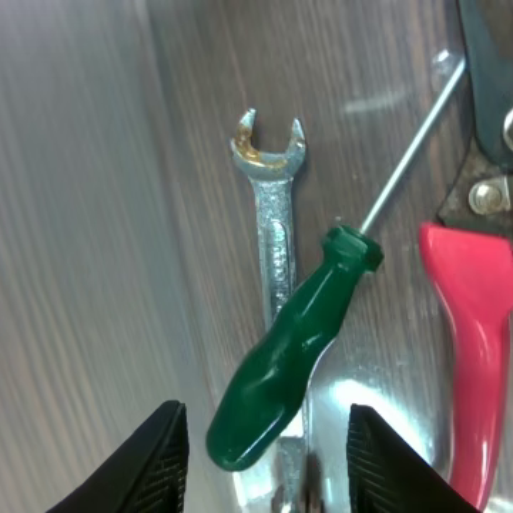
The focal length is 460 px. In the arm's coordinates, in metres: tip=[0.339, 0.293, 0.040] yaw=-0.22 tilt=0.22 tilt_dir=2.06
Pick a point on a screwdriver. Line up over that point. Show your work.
Screwdriver: pixel (268, 384)
Where the gripper would land: (278, 372)
Error right in the picture ≈ -0.002 m
Error up in the picture ≈ -0.003 m
Picture right, in the arm's axes = (cos(yaw), sin(yaw)) = (cos(-0.22), sin(-0.22)) = (0.976, -0.218)
Picture up, in the arm's axes = (-sin(yaw), cos(yaw)) = (0.218, 0.976)
Move = error right · picture right + error up · picture up = -0.002 · (0.976, -0.218) + (-0.003) · (0.218, 0.976) = (-0.003, -0.002) m
Target = tip + move = (0.339, 0.293) + (-0.003, -0.002) = (0.336, 0.291) m
Distance to move = √((-0.003)² + (-0.002)²) = 0.004 m
Lined up to begin with (within 0.02 m)? 0.004 < 0.02, so yes
